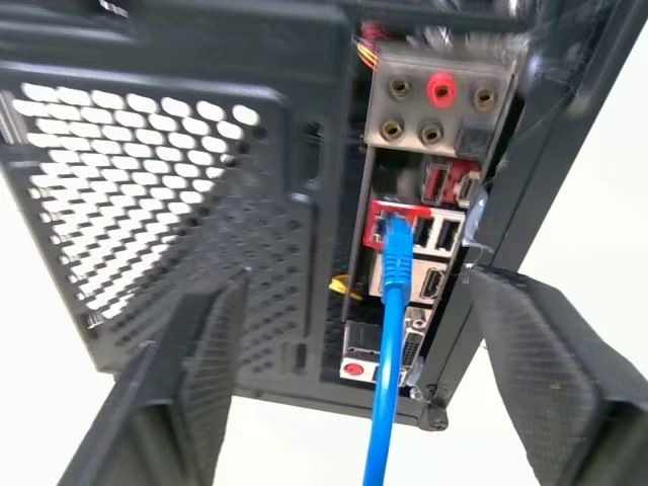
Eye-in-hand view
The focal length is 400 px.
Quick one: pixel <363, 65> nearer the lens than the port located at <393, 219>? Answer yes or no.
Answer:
Yes.
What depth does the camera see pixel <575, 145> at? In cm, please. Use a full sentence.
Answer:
The camera is separated from pixel <575, 145> by 11.8 centimetres.
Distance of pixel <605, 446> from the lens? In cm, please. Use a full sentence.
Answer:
The estimated depth of pixel <605, 446> from the camera is 6.2 centimetres.
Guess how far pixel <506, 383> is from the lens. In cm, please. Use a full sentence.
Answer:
Seen from the camera, pixel <506, 383> lies at a depth of 8.4 centimetres.
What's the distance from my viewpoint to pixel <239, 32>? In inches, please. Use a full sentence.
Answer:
The estimated depth of pixel <239, 32> from the camera is 4.2 inches.
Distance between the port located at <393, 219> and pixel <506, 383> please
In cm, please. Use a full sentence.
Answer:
The real-world distance between the port located at <393, 219> and pixel <506, 383> is approximately 6.9 centimetres.
